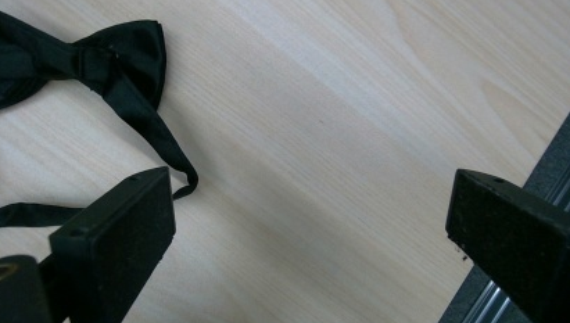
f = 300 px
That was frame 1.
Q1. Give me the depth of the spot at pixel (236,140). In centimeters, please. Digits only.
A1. 16.3

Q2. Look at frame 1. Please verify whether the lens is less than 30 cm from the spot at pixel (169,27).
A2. Yep.

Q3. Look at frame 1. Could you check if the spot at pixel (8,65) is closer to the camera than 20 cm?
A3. Yep.

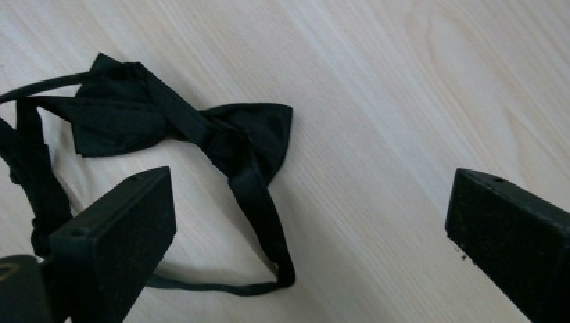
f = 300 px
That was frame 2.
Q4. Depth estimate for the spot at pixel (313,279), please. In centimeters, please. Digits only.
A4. 15.6

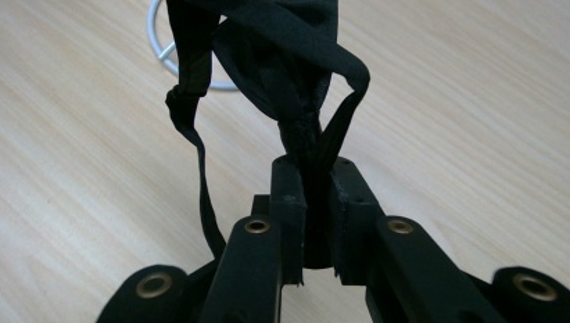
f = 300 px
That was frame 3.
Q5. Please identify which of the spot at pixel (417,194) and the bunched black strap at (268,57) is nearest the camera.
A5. bunched black strap at (268,57)

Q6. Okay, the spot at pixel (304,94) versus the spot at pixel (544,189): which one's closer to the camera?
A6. spot at pixel (304,94)

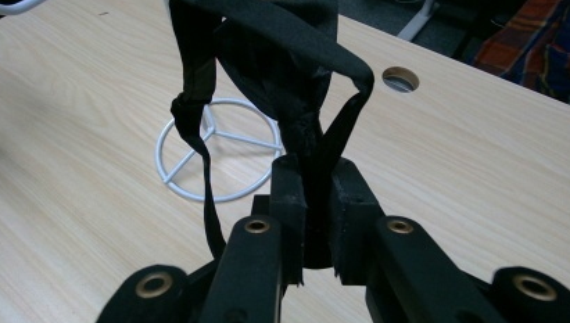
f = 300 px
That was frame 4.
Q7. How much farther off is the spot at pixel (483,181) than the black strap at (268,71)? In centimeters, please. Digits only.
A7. 23.1

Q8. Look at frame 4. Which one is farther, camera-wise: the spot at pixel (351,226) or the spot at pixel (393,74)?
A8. spot at pixel (393,74)

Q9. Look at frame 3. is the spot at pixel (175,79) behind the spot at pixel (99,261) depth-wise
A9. Yep.

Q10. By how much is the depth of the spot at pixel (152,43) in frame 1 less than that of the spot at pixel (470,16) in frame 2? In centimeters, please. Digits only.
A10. 2.4

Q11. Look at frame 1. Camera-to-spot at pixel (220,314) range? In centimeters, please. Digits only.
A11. 16.0

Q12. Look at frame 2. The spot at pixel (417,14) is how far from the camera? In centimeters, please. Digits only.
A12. 16.9

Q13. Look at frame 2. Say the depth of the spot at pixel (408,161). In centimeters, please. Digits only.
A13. 16.4

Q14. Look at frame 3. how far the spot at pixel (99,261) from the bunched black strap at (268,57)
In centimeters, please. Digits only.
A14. 18.1

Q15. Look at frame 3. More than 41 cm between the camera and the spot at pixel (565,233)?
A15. Nope.

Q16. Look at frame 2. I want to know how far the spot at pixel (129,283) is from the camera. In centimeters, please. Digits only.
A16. 6.8

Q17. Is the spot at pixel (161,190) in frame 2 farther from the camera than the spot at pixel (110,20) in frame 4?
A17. Nope.

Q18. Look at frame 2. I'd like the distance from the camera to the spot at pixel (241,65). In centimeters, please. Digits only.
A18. 15.7

